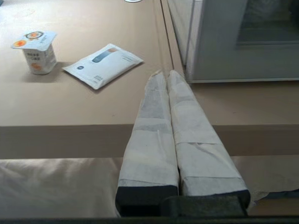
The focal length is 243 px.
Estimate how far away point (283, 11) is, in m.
0.483
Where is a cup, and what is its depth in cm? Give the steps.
Location: (35, 51)
Edges: (33, 32), (34, 73)
Span in pixels = √((34 - 33)² + (73 - 32)²) = 41 px
Real span ≈ 7.7 cm
Distance from the camera = focal length × real span / span in pixels = 243 × 7.7 / 41 = 45.6 cm
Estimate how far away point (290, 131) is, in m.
0.379
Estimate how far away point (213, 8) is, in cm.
32.7
